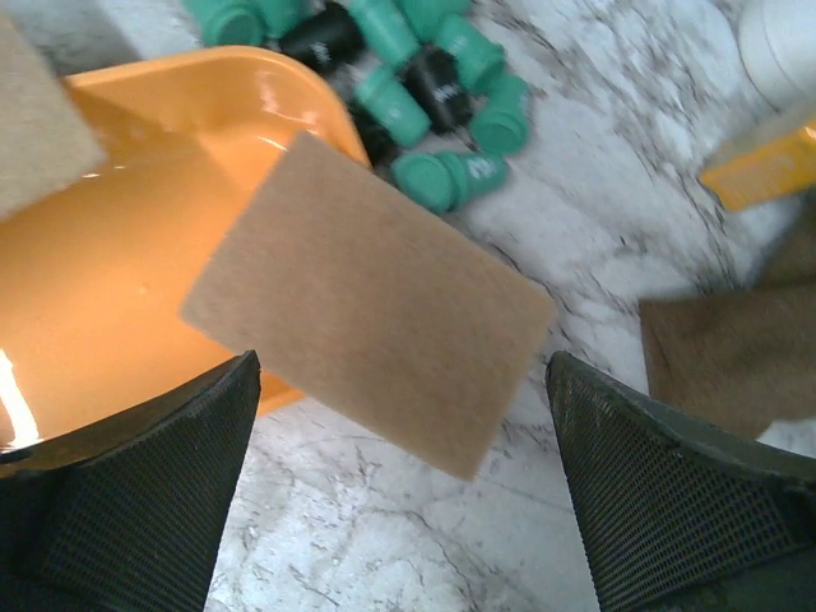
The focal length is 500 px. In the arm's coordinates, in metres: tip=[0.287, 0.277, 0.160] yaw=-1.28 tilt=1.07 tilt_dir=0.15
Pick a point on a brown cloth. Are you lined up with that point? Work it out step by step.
Brown cloth: pixel (729, 357)
Where the gripper would land if lowered vertically: (358, 377)
Offset right in the image ≈ 0.224 m
Offset up in the image ≈ 0.013 m
Image right, in the arm's axes = (cos(yaw), sin(yaw)) = (cos(-1.28), sin(-1.28)) = (0.287, -0.958)
Image up, in the arm's axes = (-sin(yaw), cos(yaw)) = (0.958, 0.287)
Move = offset right × image right + offset up × image up = 0.224 × (0.287, -0.958) + 0.013 × (0.958, 0.287) = (0.077, -0.211) m
New position = tip + move = (0.287, 0.277) + (0.077, -0.211) = (0.364, 0.066) m
Distance to move = √(0.077² + (-0.211)²) = 0.225 m
Lined up (within 0.02 m)? 0.225 ≥ 0.02, so no
